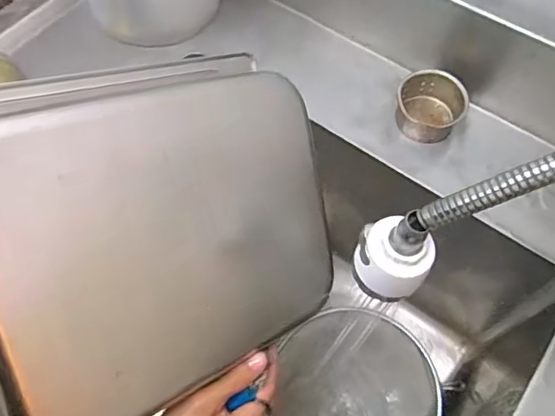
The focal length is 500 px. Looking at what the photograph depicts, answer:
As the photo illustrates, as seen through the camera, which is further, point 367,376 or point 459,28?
point 367,376

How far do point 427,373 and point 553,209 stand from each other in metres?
0.305

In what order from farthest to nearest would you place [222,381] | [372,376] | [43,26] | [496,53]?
[372,376], [43,26], [496,53], [222,381]

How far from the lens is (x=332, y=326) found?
775mm

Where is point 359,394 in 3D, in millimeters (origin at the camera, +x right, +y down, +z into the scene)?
(119, 268, 721)

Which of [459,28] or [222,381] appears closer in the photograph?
[222,381]

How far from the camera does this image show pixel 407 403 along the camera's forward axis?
68.8cm

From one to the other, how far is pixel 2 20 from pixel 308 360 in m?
0.630

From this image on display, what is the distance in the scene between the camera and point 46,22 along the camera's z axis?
2.155 ft

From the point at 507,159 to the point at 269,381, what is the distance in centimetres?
34.1

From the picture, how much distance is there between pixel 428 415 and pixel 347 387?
0.393ft

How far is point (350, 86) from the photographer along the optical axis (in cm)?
61.3

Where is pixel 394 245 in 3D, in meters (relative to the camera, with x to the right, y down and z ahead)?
(0.072, 0.023, 0.308)

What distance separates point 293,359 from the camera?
768mm

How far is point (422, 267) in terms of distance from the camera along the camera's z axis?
0.312 metres

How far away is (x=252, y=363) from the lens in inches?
15.62

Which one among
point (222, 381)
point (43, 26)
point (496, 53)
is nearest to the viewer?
point (222, 381)

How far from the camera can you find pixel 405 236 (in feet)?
0.983

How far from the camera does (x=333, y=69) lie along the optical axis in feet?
2.039

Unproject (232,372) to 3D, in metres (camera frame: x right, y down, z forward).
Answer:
(-0.035, 0.128, 0.389)

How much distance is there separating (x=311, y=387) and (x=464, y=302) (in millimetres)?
266

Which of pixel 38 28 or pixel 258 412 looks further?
pixel 38 28

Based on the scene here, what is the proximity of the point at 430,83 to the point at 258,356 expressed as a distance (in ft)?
1.163
